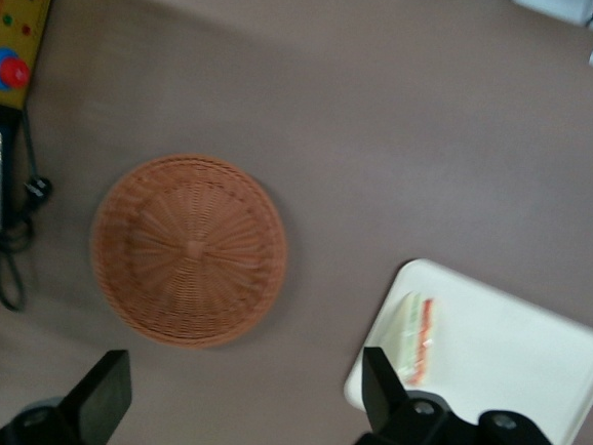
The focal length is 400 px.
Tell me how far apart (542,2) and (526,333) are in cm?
51.8

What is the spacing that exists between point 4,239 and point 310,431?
1.958ft

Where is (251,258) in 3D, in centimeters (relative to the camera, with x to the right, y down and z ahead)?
(-7.1, 5.8, 63.4)

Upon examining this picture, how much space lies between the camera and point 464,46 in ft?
2.002

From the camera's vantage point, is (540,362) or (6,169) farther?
(540,362)

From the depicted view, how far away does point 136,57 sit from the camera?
2.064 ft

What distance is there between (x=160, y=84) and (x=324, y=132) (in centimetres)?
27.3

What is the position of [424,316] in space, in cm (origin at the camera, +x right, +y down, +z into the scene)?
(20.7, 15.2, 64.4)

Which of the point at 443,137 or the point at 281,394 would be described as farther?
the point at 281,394

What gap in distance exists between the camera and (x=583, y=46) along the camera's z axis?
60.4 centimetres

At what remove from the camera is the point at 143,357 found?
67.1cm

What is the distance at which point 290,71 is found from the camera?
62.3 centimetres

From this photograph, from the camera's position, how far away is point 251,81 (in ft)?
2.054

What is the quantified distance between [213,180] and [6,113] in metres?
0.322

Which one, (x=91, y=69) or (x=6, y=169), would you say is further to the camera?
(x=91, y=69)

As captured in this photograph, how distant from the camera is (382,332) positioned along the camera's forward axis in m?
0.650

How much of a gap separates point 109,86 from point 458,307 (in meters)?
0.665

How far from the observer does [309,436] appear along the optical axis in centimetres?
67.3

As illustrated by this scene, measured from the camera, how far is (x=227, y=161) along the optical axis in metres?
0.638

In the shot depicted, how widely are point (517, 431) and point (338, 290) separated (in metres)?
0.557

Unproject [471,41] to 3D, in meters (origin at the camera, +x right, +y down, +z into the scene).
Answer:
(0.270, -0.280, 0.609)
